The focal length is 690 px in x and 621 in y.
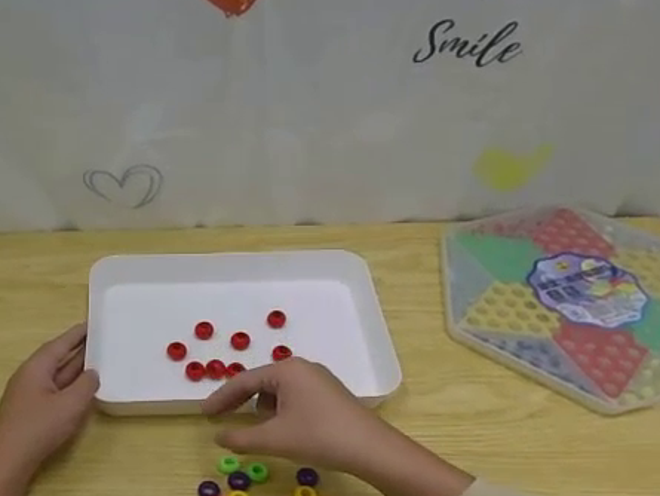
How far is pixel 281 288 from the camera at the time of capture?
687mm

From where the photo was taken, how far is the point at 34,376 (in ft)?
1.654

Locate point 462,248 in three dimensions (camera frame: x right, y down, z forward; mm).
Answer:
(131, 3, 783)

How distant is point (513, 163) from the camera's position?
0.800m

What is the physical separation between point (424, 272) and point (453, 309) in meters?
0.072

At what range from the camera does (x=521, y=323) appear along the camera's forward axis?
2.365ft

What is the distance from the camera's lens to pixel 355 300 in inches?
26.96

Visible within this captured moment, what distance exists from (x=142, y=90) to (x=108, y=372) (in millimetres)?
282

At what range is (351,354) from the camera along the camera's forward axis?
0.653 meters

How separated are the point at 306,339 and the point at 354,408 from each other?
0.192 m

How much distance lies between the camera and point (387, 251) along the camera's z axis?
0.796 metres

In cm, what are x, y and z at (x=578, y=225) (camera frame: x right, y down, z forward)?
(25.7, -2.2, 85.2)

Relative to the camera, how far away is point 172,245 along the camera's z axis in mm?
742

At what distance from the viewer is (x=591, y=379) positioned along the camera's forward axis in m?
0.684

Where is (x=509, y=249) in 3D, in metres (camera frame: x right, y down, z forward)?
(0.178, 0.005, 0.795)
